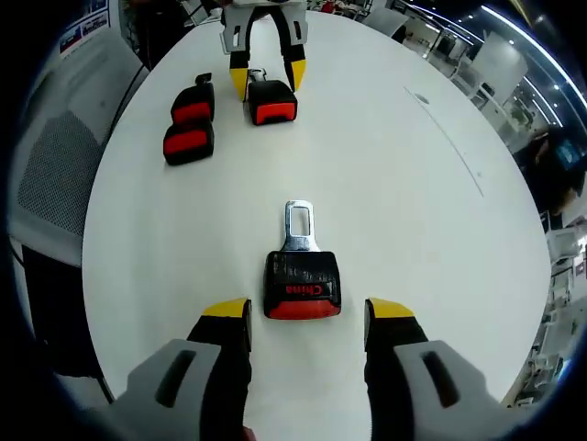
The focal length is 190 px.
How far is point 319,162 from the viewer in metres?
0.194

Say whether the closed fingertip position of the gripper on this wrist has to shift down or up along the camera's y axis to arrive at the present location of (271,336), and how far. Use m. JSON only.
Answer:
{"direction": "down", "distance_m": 0.024}

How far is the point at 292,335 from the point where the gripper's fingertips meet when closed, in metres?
0.026

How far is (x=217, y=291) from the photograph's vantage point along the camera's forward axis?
131mm

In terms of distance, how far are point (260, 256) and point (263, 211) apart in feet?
0.128

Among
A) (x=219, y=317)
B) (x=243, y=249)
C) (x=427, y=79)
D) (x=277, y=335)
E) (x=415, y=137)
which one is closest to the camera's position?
(x=219, y=317)

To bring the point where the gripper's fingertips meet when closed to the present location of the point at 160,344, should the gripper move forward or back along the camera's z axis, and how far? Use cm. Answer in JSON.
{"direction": "back", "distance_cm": 2.3}

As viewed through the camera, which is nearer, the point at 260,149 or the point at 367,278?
the point at 367,278

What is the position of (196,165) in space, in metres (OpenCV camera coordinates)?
(-0.104, -0.055, 0.173)

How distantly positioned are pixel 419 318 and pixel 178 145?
27.8cm

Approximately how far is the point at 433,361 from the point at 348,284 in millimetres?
104

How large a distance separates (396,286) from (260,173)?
16.4 centimetres

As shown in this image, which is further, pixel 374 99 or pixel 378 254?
pixel 374 99

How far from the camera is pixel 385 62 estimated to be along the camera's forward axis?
40.8 centimetres

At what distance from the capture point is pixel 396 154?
8.78 inches

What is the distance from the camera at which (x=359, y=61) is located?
36.3cm

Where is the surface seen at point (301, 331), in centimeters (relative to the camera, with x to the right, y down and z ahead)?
(0.1, 8.3, 12.9)

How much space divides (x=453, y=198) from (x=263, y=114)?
0.896 feet

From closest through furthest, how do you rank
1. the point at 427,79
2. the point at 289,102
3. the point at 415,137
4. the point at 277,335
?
the point at 277,335, the point at 289,102, the point at 415,137, the point at 427,79

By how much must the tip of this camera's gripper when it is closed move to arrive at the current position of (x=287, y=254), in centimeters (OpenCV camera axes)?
(-1.2, -3.9, 0.1)

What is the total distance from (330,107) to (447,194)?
0.205 meters

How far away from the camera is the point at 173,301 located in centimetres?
12.1

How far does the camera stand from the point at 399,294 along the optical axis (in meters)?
0.150

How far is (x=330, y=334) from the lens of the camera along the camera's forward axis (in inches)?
5.11

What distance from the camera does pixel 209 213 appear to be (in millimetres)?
155

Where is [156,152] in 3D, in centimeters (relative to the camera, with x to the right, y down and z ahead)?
(-16.7, -7.8, 17.3)

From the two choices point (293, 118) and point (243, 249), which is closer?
point (243, 249)
